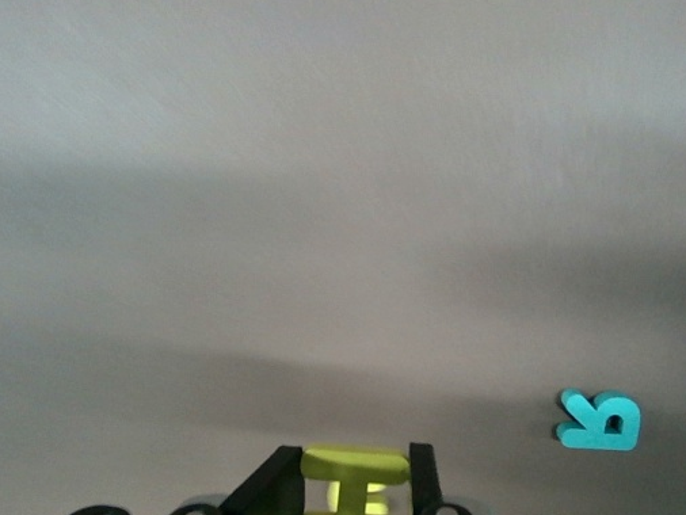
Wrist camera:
The small teal letter @ (601, 419) is how far from the camera (cm)? Roughly is fine.

21 cm

How far into the scene is the point at (208, 506), counting from the camera (cm)? Roughly is fine.

12 cm

Tell me the distance between the camera and the point at (542, 427). [cm] Roughly is fine.

23 cm

Tell me the distance from the viewpoint to the point at (166, 247). [cm] Roughly is fine.

23 cm

What's the range from the camera to the point at (453, 420) (cm)? Roughly is fine.

23 cm

distance from camera to the point at (667, 483) (cm)? Roughly is fine.

22 cm

Range to the point at (468, 434) (cm)? Roughly is fine.

23 cm

Guess how far the point at (160, 247) is from the lens. [cm] Roughly is fine.

23 cm

